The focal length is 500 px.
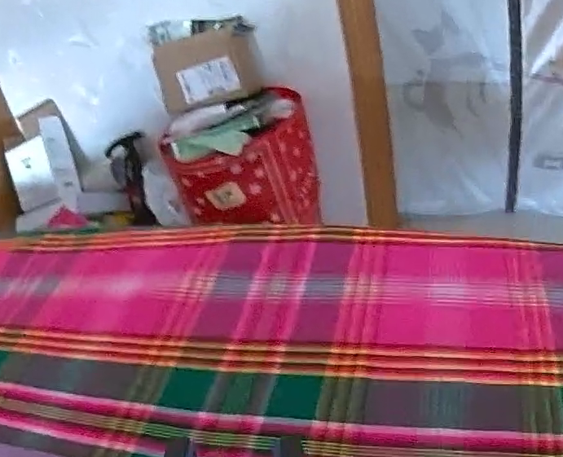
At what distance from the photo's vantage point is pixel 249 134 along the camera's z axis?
99.6cm

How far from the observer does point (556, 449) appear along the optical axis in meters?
0.247

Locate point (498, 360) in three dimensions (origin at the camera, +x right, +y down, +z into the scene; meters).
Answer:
(0.148, 0.083, 0.309)

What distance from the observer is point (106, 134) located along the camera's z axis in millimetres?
1317

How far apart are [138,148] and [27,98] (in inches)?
14.98

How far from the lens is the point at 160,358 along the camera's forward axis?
0.366 metres

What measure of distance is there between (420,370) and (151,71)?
1085mm

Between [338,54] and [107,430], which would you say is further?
[338,54]

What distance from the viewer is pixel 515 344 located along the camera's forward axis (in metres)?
0.317

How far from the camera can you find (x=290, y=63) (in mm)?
1132

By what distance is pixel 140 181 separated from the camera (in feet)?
4.256

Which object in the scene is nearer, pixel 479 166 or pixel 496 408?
pixel 496 408

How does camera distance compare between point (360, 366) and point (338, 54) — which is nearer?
point (360, 366)

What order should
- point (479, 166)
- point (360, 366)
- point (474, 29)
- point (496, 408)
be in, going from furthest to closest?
point (479, 166)
point (474, 29)
point (360, 366)
point (496, 408)

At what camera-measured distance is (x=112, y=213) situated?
130.7 centimetres

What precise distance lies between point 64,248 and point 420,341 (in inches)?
15.76

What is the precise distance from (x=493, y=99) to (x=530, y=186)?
0.332 m

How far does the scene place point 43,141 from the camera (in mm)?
1221

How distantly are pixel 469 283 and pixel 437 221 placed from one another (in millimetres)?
1301

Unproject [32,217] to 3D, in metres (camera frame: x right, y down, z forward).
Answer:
(-0.678, -0.049, 1.260)

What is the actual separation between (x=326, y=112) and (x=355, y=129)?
8.1 centimetres

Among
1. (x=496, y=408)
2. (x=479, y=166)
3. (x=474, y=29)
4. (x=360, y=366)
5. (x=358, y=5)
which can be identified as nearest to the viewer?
(x=496, y=408)

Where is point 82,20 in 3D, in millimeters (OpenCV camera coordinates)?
(-482, -547, 1129)
